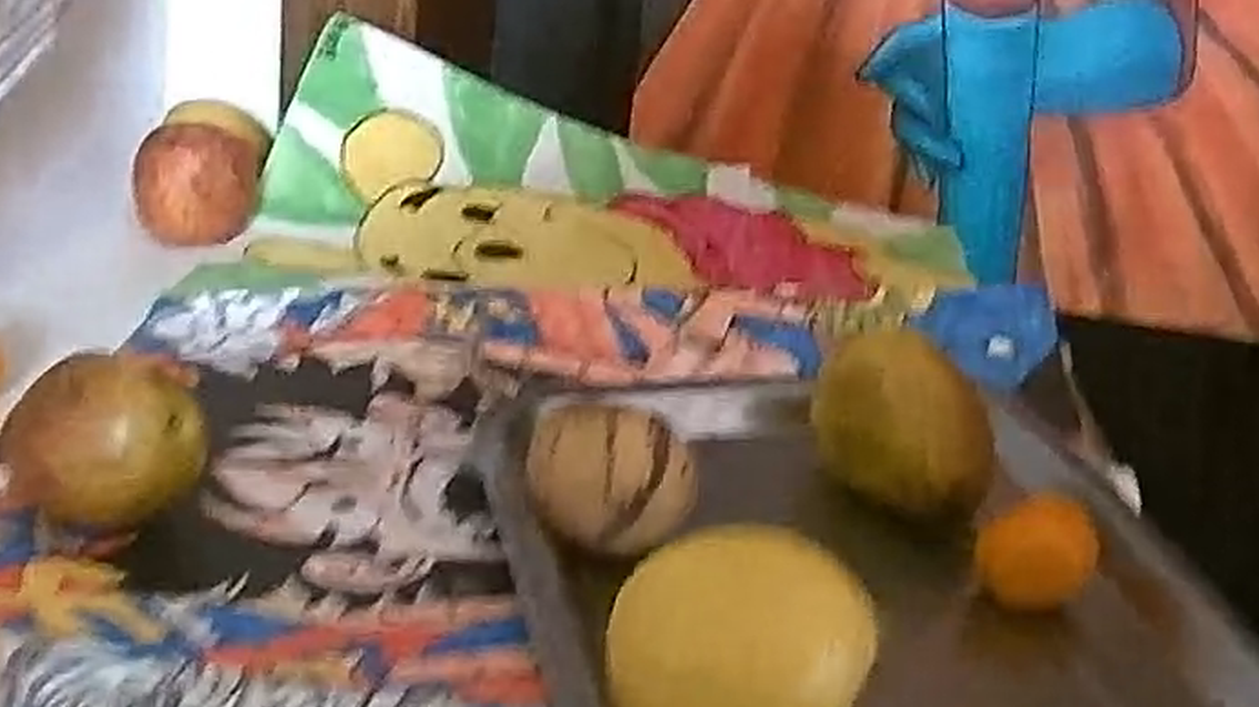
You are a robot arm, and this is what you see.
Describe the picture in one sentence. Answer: Several round fruits sit on and around a grey tray, with colourful cartoon-style paintings beneath and behind them.
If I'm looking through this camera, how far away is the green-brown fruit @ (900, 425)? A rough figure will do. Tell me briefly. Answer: Depth: 392 mm.
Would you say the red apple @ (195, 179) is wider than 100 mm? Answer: no
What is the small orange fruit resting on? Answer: A grey tray
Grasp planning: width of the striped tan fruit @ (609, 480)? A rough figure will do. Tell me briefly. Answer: About 48 mm across.
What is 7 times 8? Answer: 56
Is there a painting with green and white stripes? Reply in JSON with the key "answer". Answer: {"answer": "yes"}
